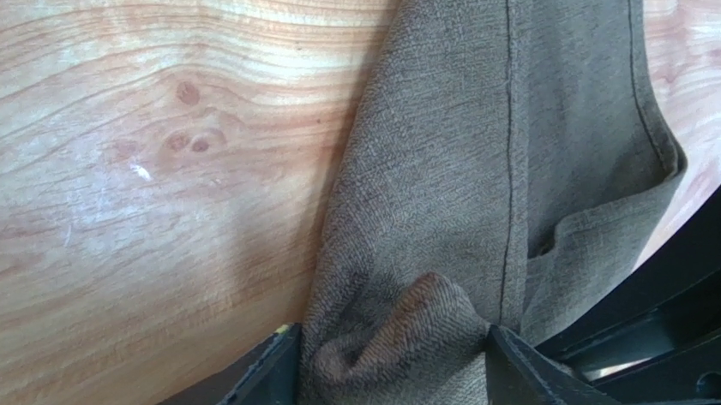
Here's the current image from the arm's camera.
(1) What advance is still needed to bring the fingertips level with the plain olive-brown napkin seen at (508, 151)?
Solution: Approximately 85 mm.
(2) Is the plain olive-brown napkin seen at (508, 151) left or right of the gripper, and by how much?
Solution: Right: 42 mm.
